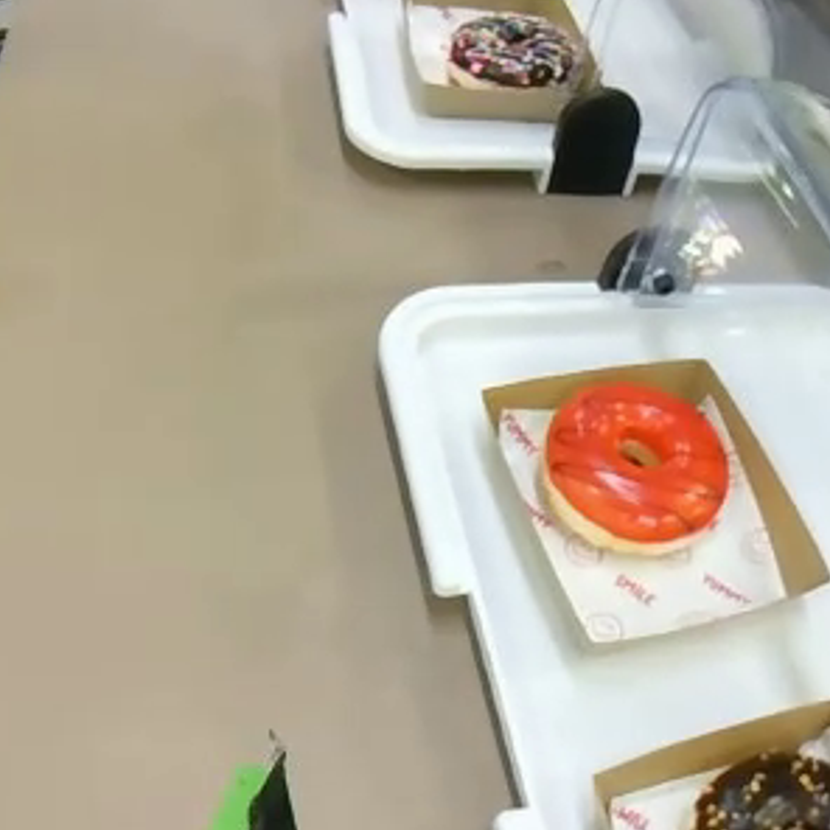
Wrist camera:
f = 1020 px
Question: Someone faces the lens and wants the red-glazed donut at pixel (635, 455). Starting from the chocolate donut at pixel (769, 803), which way should they reach, their left or right?
Answer: Right.

Question: From the camera's view, would pushing the red-glazed donut at pixel (635, 455) on its left side make it slide toward the chocolate donut at pixel (769, 803)?
Answer: Yes.

